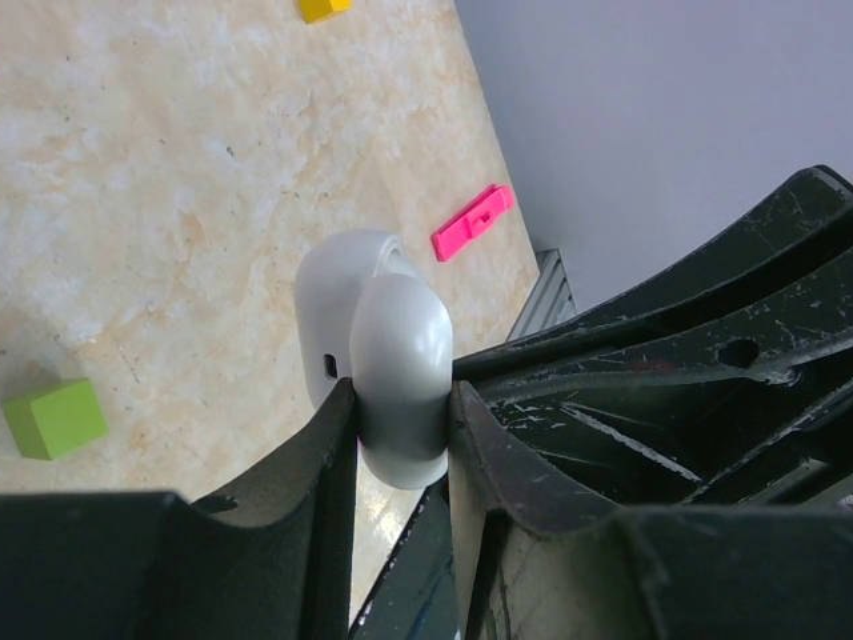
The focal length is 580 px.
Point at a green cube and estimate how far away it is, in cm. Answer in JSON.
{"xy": [53, 416], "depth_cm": 22.5}
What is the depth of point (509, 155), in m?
0.715
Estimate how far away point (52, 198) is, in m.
0.254
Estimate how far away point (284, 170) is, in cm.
37.5
